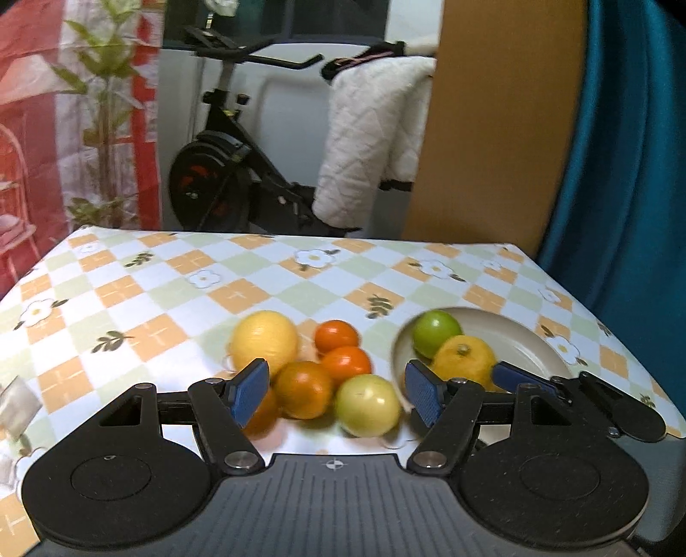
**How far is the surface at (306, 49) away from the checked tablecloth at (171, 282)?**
48.0 inches

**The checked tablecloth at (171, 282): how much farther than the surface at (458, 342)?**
5.4 inches

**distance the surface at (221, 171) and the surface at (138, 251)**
32.6 inches

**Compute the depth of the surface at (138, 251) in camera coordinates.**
16.4 inches

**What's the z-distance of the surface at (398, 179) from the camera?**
32.9 inches

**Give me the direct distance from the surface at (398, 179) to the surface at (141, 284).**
27.7 inches

